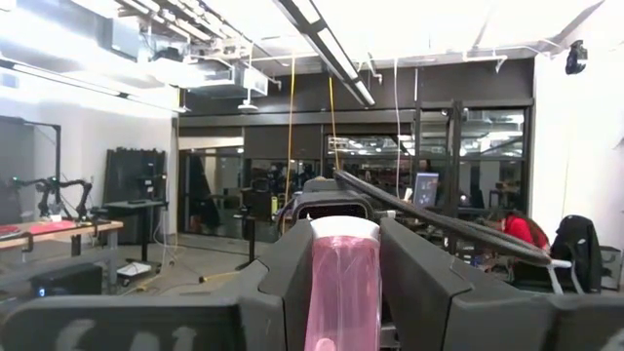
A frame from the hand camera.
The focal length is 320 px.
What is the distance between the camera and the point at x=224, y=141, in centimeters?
527.1 cm
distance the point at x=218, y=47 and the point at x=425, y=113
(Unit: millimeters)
2837 mm
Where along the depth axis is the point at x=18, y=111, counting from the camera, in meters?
3.242 m
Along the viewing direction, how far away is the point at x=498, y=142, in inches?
157.8 in
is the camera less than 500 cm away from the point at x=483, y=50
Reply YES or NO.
YES
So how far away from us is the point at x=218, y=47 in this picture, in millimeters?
3862 mm
